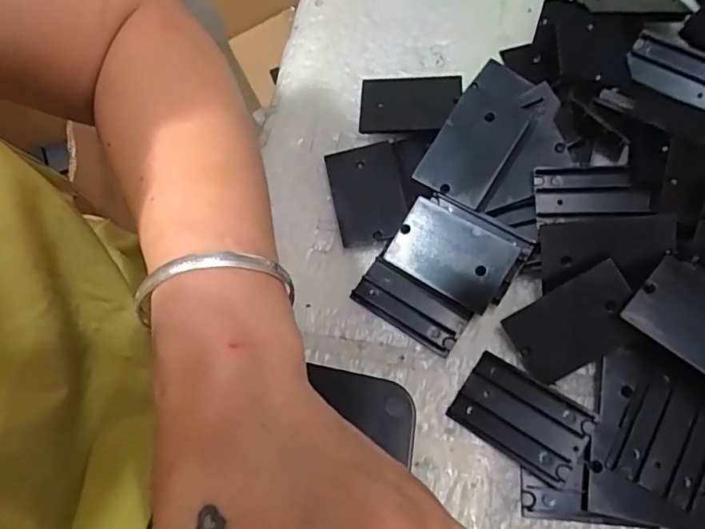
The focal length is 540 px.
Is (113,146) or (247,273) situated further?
(113,146)

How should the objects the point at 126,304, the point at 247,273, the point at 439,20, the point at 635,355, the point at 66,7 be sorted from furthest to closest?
1. the point at 439,20
2. the point at 126,304
3. the point at 635,355
4. the point at 66,7
5. the point at 247,273

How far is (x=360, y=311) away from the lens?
0.264 m

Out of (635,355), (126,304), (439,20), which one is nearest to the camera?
(635,355)

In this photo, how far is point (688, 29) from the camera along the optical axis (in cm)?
28.5

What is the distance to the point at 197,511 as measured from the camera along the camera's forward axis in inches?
5.20

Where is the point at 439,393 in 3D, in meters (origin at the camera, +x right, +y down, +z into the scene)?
(0.040, 0.060, 0.249)

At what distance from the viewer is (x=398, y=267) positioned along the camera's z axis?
267 millimetres

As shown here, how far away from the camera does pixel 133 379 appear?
289 millimetres

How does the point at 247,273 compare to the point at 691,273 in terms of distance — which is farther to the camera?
the point at 691,273

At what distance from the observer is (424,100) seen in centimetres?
29.2

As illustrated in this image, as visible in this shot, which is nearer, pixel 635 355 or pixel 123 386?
pixel 635 355

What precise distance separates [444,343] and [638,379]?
0.279 ft

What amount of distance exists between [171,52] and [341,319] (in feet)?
0.469

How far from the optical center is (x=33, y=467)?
0.662ft

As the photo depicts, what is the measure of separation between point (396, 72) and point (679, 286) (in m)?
0.184

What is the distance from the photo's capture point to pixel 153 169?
0.664 feet

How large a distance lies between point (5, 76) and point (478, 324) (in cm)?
22.5

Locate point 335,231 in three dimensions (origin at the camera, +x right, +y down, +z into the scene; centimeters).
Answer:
(-0.9, -1.7, 27.9)

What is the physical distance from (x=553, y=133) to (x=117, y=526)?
11.71 inches

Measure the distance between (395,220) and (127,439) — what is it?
183mm

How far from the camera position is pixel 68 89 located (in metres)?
0.229

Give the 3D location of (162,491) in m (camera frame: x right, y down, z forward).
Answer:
(-0.050, 0.059, 0.141)
